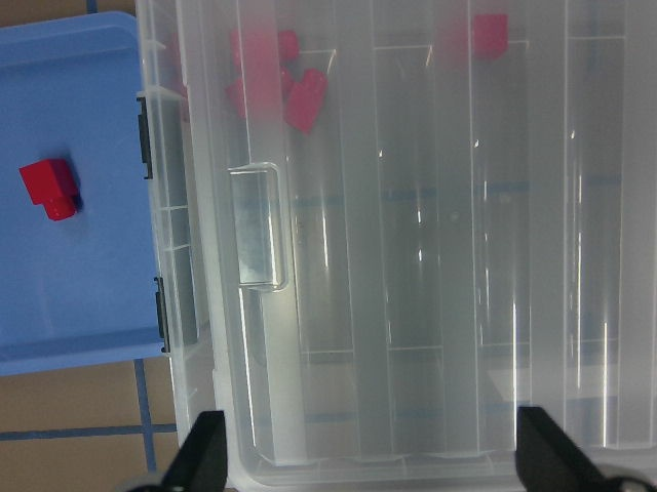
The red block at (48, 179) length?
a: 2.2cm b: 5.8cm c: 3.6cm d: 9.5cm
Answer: b
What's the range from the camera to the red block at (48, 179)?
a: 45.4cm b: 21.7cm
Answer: a
